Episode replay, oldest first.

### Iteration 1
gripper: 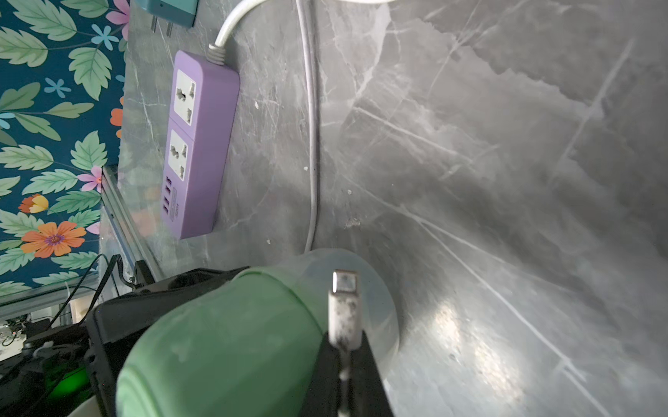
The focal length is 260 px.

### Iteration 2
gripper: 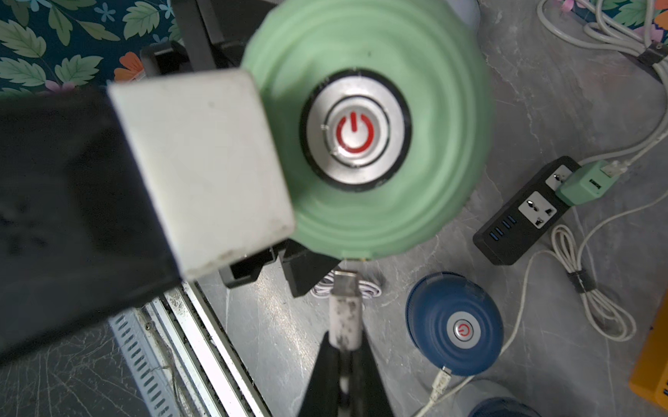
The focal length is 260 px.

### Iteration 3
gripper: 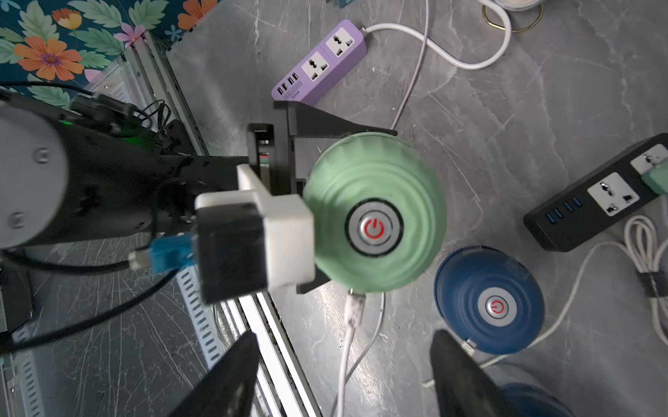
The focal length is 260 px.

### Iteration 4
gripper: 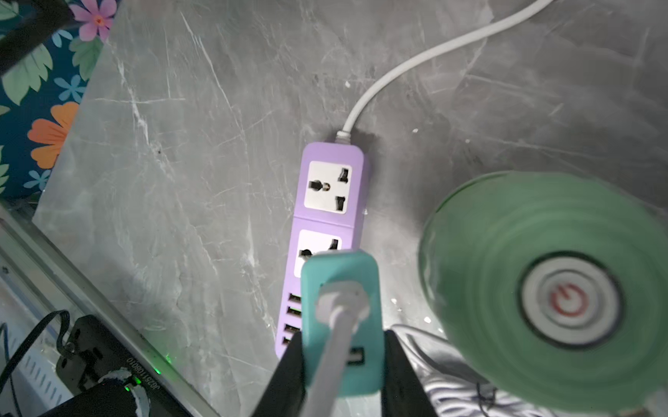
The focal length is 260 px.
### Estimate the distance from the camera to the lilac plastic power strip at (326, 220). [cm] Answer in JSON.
{"value_cm": 18.6}

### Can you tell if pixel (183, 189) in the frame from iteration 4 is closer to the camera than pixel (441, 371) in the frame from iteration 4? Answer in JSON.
{"value": false}

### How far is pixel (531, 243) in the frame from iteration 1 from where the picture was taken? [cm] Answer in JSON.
{"value_cm": 10.7}

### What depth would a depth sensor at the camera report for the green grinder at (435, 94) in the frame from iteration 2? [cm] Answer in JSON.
{"value_cm": 6.5}

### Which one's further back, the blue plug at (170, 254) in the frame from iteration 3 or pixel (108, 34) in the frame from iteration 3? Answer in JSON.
{"value": "pixel (108, 34) in the frame from iteration 3"}

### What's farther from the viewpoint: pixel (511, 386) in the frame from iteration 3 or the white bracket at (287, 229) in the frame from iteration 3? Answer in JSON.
{"value": "pixel (511, 386) in the frame from iteration 3"}

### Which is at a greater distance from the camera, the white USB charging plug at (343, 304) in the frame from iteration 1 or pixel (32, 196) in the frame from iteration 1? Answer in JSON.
{"value": "pixel (32, 196) in the frame from iteration 1"}

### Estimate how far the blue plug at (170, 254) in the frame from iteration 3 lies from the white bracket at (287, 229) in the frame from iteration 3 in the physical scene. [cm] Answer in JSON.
{"value_cm": 4.8}

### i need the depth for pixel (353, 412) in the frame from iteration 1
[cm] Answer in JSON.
{"value_cm": 6.6}

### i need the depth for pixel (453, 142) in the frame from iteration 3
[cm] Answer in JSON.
{"value_cm": 34.9}

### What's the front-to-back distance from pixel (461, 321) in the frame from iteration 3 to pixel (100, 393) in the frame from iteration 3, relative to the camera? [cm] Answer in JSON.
{"value_cm": 22.8}

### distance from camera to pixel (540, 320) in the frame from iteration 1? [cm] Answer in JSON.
{"value_cm": 10.9}

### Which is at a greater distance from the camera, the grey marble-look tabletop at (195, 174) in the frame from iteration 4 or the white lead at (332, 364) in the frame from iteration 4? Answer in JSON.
{"value": "grey marble-look tabletop"}

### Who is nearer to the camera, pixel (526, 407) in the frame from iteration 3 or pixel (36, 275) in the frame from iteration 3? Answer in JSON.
{"value": "pixel (526, 407) in the frame from iteration 3"}

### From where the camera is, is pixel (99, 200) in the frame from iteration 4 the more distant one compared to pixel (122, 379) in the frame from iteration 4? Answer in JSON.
{"value": true}

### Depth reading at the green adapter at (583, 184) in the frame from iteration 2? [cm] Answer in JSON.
{"value_cm": 28.4}

